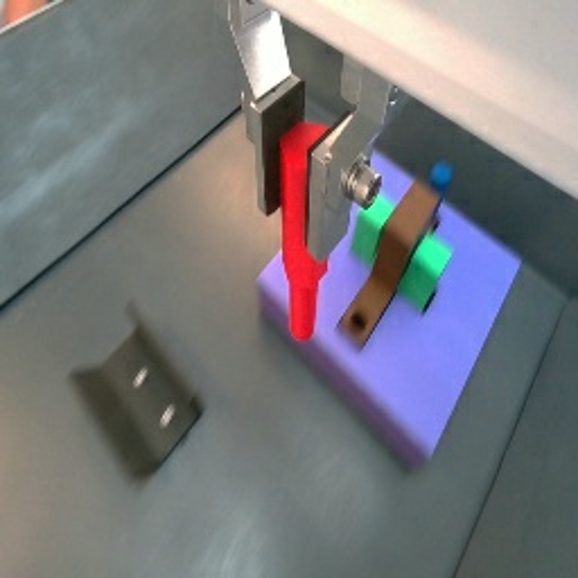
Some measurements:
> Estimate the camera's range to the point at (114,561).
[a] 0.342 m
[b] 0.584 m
[a] 0.342 m
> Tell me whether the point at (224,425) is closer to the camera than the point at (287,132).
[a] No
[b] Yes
[a] No
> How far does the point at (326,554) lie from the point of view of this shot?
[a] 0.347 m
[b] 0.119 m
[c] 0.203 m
[a] 0.347 m
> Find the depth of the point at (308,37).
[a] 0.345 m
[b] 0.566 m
[b] 0.566 m
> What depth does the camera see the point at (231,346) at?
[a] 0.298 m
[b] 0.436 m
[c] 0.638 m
[b] 0.436 m
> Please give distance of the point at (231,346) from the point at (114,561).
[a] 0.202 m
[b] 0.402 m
[a] 0.202 m
